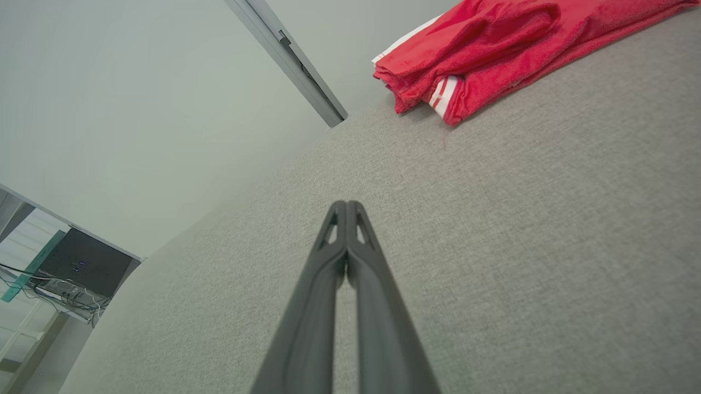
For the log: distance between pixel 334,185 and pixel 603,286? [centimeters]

From pixel 334,185 to pixel 603,286 it is 23.3 cm.

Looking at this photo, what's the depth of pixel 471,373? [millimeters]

The z-distance from the camera to pixel 471,373 is 136 mm.

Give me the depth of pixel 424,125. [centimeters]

From where the picture was taken, pixel 424,125 is about 28.1 cm away.

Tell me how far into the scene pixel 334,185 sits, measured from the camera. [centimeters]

Pixel 334,185 sits 30.5 cm from the camera.

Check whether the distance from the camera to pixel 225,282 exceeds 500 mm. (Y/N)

N

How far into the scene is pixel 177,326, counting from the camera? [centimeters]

The distance from the camera to pixel 177,326 is 31.5 cm.

